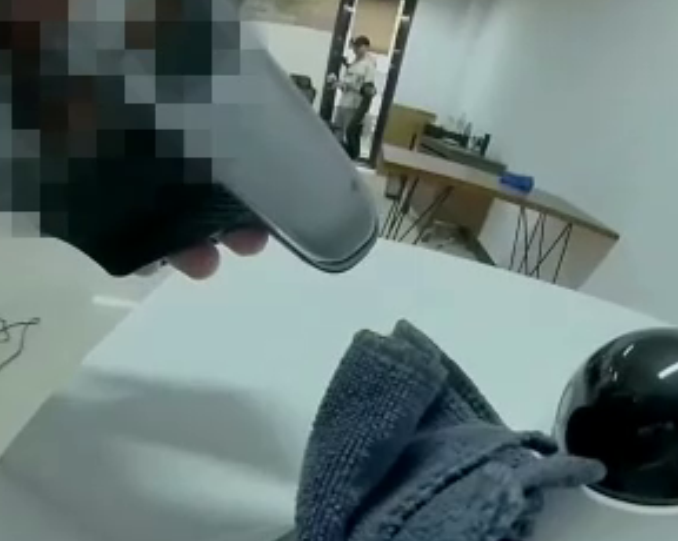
The vector from the dome at (662, 417) to the cloth at (415, 492) has a length of 6.7 centimetres.
From where the picture was taken, the spot at (326, 194) is about 9.0 centimetres away.
The dome at (662, 417) sits 6.3 centimetres from the camera.
As the crow flies, the spot at (321, 179) to the spot at (657, 144) is 161.1 centimetres.
